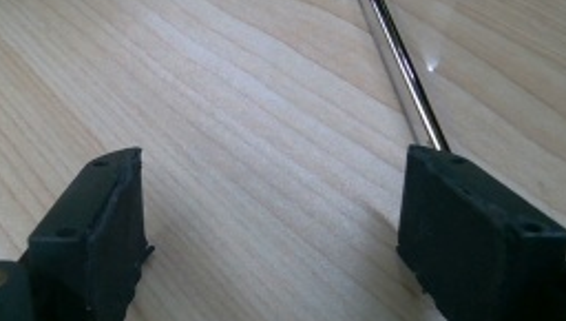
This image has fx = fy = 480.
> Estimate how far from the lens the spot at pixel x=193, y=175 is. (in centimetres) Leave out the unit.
11.4
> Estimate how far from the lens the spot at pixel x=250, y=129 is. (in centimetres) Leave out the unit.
12.2
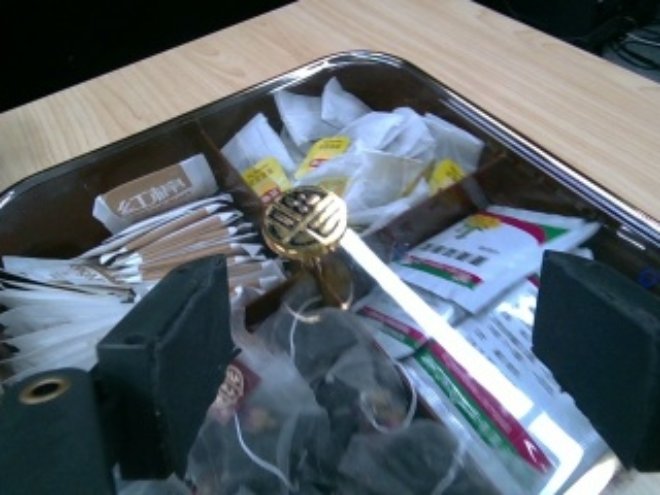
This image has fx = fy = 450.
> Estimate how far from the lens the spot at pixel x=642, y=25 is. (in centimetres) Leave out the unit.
163.1
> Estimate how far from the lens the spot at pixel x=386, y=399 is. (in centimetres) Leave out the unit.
15.3
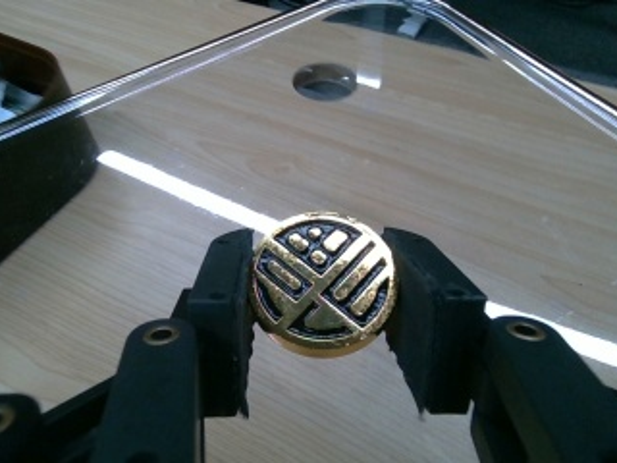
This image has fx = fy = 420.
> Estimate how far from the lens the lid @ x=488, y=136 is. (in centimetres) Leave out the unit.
29.0
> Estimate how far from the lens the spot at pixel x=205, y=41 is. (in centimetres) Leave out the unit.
35.5
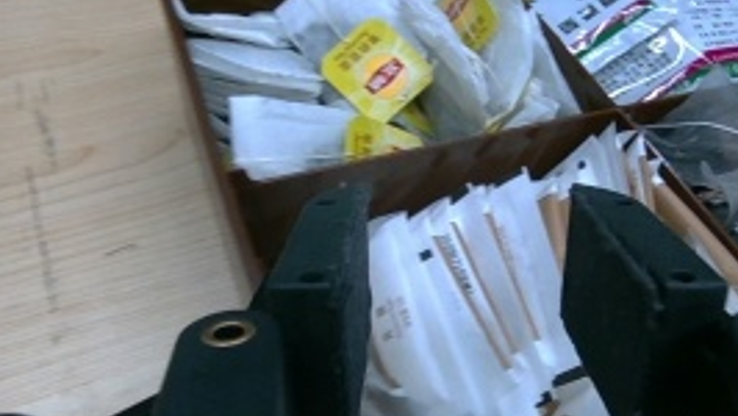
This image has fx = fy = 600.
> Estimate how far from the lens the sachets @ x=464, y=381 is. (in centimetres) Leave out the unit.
14.1
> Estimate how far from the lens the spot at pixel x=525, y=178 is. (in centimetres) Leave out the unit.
17.8
